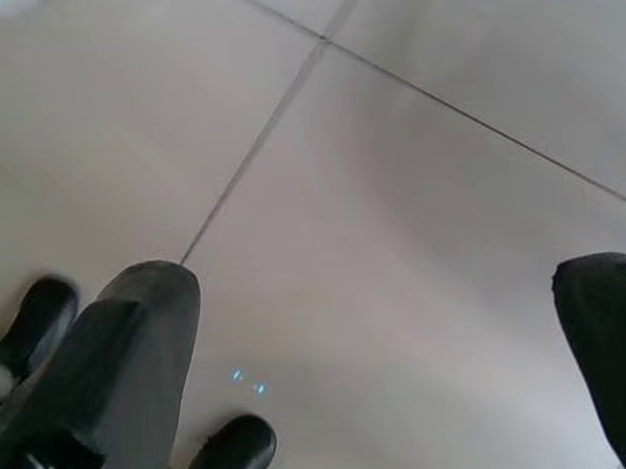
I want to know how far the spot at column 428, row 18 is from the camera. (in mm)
~731 millimeters

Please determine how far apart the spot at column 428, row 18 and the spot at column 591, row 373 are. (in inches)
~28.2 inches

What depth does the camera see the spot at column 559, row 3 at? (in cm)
~78.2 centimeters

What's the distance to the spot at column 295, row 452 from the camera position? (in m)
~0.565 meters

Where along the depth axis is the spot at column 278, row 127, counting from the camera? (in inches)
~26.1 inches

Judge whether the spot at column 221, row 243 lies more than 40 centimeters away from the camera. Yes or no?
yes

